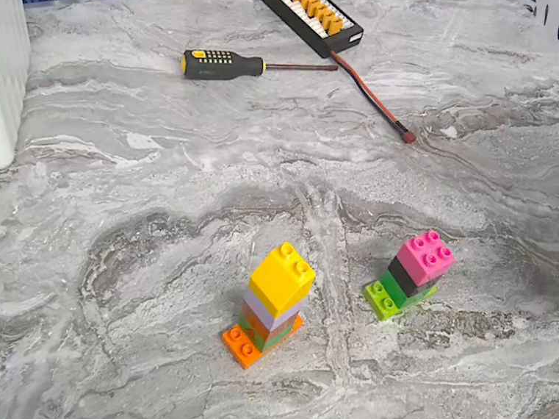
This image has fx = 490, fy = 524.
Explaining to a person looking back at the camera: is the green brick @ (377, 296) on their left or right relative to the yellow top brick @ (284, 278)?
left
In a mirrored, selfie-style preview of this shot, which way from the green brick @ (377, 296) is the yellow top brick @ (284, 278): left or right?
right
